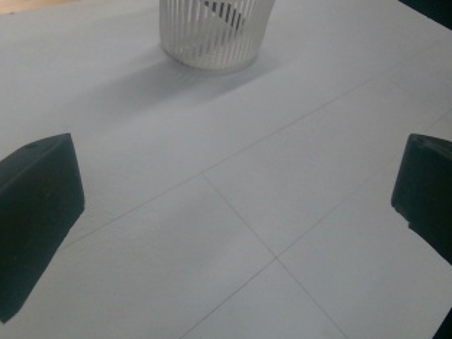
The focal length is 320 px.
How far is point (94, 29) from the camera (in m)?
0.37
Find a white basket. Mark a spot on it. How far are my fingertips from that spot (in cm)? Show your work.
Where the fingertips would meet: pixel (231, 160), depth ~ 10.8 cm
White basket: pixel (212, 31), depth ~ 30.9 cm
Forward = object depth - fingertip depth = 30.9 - 10.8 = 20.1 cm
Right of the fingertips ~ -1.0 cm
Down from the fingertips ~ -13.6 cm
Straight-line distance = sqrt(forward**2 + right**2 + down**2) = sqrt(20.1**2 + (-1.0)**2 + (-13.6)**2) = 24.3 cm
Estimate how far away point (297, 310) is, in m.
0.21
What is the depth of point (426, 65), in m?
0.45
